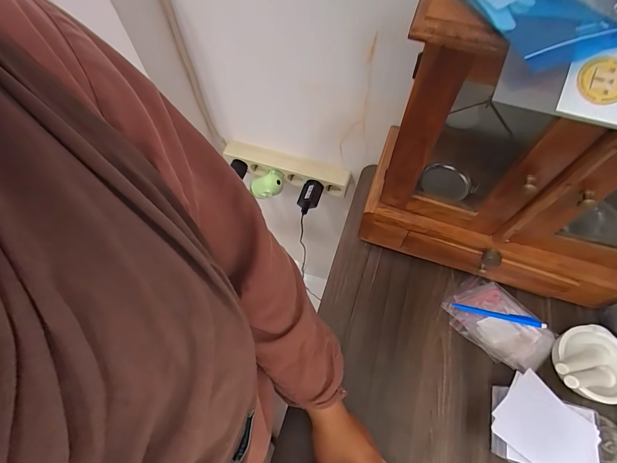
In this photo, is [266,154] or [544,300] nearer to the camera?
[544,300]

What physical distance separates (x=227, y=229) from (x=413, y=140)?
22.4 cm

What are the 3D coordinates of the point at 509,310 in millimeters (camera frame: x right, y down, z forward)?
(317, 125, 527)

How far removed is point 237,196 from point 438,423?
428 mm

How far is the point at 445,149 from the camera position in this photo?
20.00 inches

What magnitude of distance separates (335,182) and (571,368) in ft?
1.599

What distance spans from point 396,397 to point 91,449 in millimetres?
446

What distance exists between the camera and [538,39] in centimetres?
21.2

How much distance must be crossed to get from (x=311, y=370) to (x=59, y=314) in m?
0.295

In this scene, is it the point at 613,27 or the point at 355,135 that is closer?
the point at 613,27

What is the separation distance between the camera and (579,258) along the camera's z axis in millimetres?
441

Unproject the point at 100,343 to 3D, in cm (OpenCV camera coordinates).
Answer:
(-8.8, 4.7, 14.1)

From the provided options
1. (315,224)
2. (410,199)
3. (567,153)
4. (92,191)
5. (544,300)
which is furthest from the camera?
(315,224)

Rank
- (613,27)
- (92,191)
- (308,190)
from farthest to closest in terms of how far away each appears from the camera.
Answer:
(308,190) → (613,27) → (92,191)

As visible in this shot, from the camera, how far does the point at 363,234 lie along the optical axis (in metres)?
0.563

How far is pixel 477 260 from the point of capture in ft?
1.612

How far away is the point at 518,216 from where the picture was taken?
15.70 inches

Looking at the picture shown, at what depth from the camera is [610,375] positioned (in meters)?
0.464

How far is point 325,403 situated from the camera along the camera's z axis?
1.281ft

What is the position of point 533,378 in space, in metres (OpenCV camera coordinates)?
(0.299, 0.196, 0.444)

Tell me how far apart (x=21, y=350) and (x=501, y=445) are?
51.8 cm

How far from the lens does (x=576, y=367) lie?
0.442 m

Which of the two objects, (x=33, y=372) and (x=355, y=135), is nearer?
(x=33, y=372)
